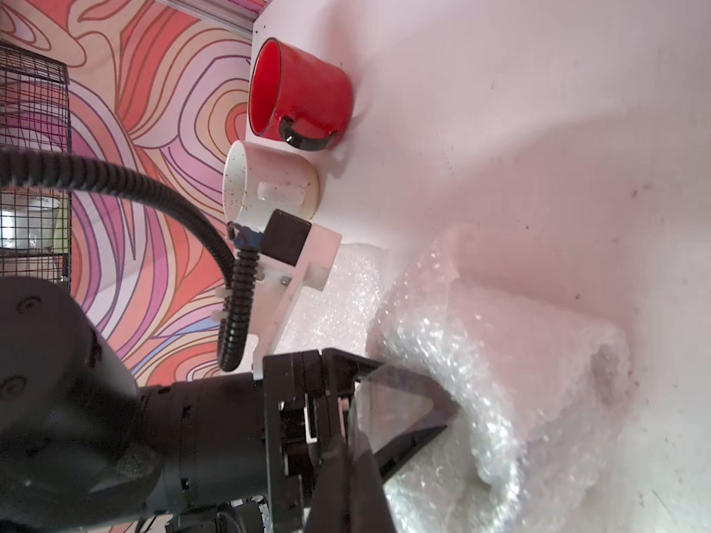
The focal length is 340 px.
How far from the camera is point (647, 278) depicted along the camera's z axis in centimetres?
16.5

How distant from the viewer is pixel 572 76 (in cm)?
19.3

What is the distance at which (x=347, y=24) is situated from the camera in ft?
1.27

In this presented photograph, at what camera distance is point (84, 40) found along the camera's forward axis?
1.810 ft

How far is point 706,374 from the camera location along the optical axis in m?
0.15

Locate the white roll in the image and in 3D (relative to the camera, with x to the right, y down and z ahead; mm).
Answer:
(17, 219), at (-440, -57, 449)

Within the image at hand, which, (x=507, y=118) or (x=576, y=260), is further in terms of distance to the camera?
(x=507, y=118)

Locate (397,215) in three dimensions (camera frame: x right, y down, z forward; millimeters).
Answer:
(38, -43, 309)

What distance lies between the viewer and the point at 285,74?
1.028 ft

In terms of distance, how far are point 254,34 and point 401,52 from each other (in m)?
0.48

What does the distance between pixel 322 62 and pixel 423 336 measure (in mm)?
304

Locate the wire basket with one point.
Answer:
[12, 71]

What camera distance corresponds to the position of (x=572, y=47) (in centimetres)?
19.4

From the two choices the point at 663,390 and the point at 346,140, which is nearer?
the point at 663,390

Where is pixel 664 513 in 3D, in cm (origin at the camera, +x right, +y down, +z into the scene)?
(14.1, 10.5, 15.9)

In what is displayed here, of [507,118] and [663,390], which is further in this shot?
[507,118]

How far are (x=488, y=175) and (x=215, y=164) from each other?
1.948 ft

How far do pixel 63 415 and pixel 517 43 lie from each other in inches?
11.44

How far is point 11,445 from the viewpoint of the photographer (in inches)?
4.10
